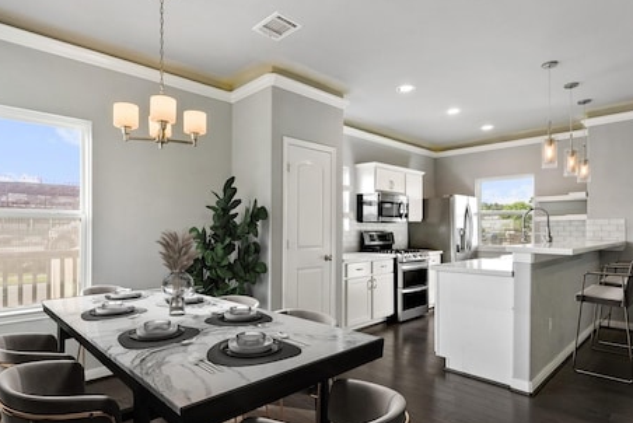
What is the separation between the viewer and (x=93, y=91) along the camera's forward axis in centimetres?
322

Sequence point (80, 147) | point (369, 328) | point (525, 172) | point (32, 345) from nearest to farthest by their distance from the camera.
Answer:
point (32, 345) < point (80, 147) < point (369, 328) < point (525, 172)

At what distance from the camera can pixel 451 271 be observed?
3.48 m

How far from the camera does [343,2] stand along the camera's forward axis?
9.00 ft

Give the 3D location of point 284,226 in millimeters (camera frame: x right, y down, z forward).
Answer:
(-322, 155, 3804)

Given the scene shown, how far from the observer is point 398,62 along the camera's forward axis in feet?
12.2

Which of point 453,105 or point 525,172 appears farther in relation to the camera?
point 525,172

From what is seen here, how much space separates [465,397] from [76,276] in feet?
10.7

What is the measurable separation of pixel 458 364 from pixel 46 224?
3652 mm

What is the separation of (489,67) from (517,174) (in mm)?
2972

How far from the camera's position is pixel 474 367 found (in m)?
3.31

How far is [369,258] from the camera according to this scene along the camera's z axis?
4914mm

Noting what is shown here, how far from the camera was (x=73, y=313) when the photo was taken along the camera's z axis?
6.71 ft

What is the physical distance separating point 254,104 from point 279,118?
35 centimetres

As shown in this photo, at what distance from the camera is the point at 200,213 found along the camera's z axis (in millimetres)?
3875

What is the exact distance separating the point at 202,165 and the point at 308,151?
3.62ft

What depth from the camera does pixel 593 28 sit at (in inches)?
125

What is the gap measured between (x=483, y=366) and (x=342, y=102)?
302cm

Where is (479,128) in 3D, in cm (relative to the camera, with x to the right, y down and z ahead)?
(241, -122, 603)

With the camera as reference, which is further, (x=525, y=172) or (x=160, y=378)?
(x=525, y=172)

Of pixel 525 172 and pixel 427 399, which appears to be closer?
pixel 427 399

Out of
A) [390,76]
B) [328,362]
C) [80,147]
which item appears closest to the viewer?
[328,362]

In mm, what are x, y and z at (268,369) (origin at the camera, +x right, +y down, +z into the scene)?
(-168, 542, 1282)
